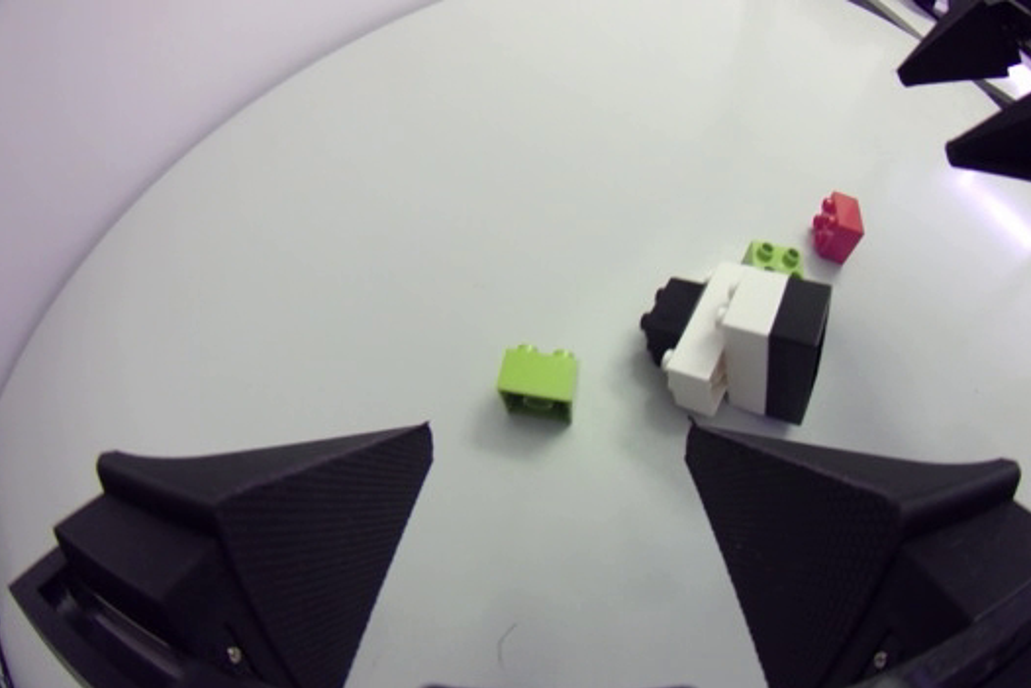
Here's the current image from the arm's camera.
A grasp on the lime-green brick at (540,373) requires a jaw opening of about 3.0 cm.
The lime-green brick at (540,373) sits 18.2 cm from the camera.
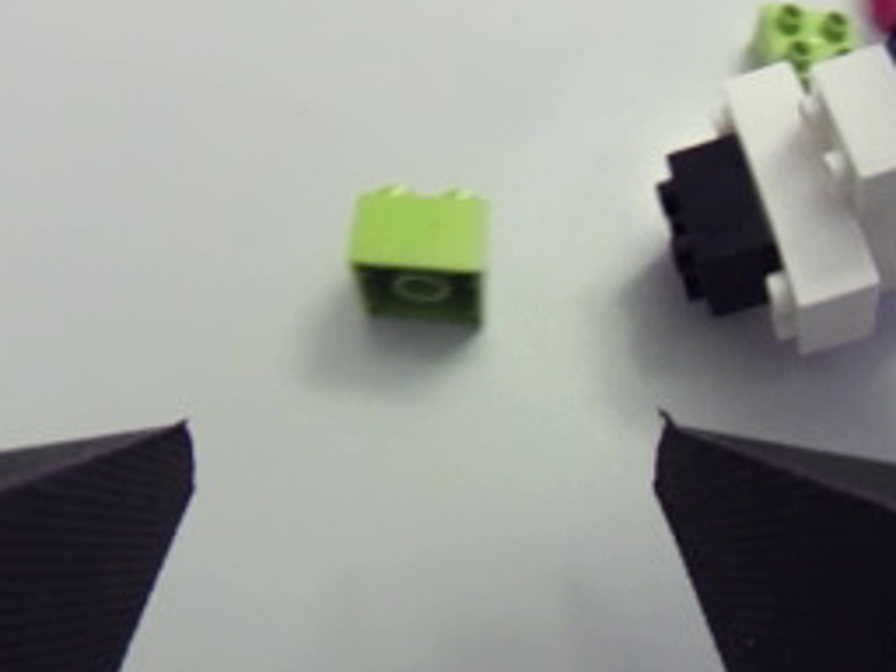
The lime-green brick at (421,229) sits 18.3 cm from the camera.
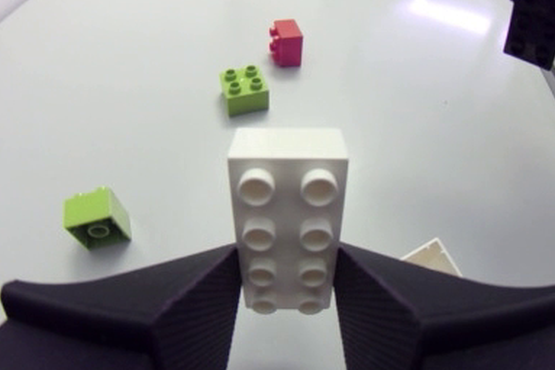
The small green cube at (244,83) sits 23.8 cm from the camera.
